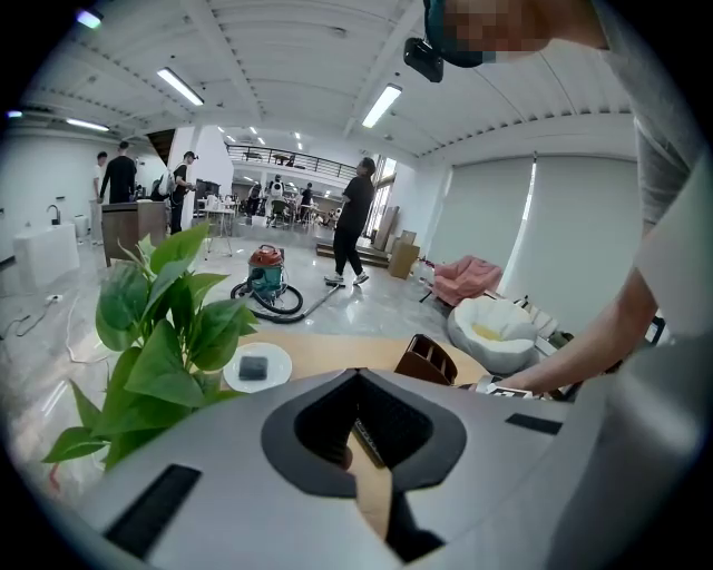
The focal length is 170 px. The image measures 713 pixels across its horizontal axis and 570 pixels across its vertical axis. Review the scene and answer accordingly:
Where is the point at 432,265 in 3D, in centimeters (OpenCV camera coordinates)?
(147.0, -40.7, 297.0)

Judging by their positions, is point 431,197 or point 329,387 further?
point 431,197

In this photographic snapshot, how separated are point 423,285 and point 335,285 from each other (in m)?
1.624

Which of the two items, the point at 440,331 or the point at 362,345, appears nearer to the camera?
the point at 362,345

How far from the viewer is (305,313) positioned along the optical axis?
135.8 cm

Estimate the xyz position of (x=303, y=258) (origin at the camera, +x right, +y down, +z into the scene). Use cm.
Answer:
(-91.5, -51.3, 294.3)

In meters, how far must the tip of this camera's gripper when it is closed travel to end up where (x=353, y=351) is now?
0.394

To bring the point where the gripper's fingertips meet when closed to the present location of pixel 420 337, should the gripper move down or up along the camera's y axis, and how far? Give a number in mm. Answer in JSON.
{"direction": "down", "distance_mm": 80}

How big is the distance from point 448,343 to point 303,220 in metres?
4.491

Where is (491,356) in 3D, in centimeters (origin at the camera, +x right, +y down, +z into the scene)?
(117.7, 59.8, 114.3)

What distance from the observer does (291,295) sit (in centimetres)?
161.5

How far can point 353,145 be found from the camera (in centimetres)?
303.8

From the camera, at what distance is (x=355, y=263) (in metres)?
2.306

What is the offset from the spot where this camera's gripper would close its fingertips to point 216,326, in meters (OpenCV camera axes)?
(-0.134, -0.017, 0.017)

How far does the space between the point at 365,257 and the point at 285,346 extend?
142.85 inches

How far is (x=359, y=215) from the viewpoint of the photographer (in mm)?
1943

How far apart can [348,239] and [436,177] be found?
2.594 meters

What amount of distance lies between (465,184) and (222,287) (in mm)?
3996

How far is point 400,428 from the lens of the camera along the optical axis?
0.069m

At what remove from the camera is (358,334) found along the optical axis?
1.330 m

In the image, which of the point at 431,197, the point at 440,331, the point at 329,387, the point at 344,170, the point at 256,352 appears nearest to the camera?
the point at 329,387

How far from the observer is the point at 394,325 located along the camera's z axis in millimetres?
1597

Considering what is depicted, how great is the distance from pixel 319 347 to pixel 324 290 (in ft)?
4.989

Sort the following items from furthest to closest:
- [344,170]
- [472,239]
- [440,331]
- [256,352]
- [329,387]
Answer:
[344,170]
[472,239]
[440,331]
[256,352]
[329,387]

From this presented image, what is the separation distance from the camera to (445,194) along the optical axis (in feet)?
9.636

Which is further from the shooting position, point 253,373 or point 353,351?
point 353,351

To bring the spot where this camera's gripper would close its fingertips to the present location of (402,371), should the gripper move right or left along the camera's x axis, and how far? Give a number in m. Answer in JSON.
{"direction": "right", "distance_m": 0.106}
